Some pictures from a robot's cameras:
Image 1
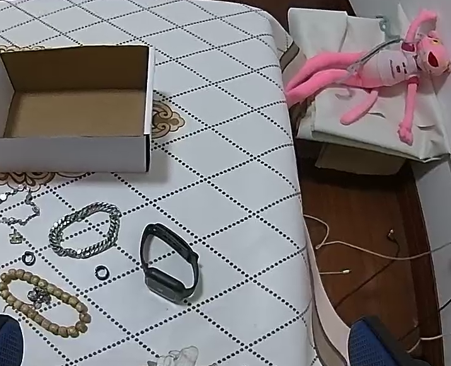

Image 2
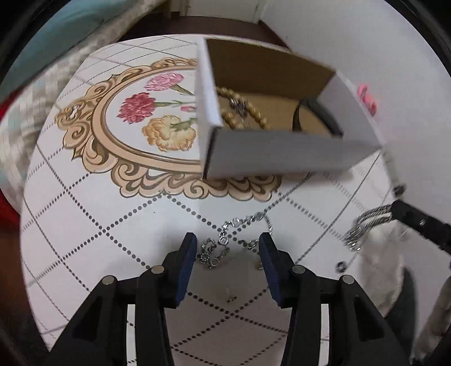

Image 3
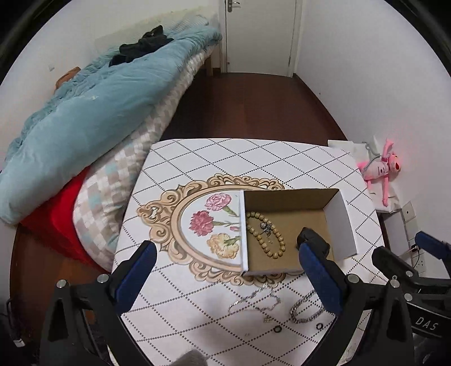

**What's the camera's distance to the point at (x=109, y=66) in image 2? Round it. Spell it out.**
seventeen centimetres

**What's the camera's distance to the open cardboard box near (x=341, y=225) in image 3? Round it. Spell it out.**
twenty-five centimetres

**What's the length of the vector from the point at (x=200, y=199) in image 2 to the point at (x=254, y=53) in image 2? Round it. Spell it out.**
sixteen centimetres

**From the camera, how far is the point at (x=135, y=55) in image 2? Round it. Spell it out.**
nineteen centimetres

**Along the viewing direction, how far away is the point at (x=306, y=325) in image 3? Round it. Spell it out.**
twenty centimetres

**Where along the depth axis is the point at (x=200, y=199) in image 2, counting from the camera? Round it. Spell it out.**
fourteen centimetres

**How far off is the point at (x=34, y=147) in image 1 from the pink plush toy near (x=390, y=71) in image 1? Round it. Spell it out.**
seventy-nine centimetres

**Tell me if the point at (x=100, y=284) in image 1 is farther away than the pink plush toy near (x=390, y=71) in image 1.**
no

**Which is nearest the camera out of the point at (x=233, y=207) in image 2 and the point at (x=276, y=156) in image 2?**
the point at (x=276, y=156) in image 2

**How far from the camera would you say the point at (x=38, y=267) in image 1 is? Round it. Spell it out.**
thirty-four centimetres

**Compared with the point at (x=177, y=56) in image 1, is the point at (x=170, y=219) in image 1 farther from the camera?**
no

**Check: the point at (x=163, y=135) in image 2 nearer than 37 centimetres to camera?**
yes

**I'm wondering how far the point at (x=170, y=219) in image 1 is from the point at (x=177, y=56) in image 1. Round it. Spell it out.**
twenty-three centimetres

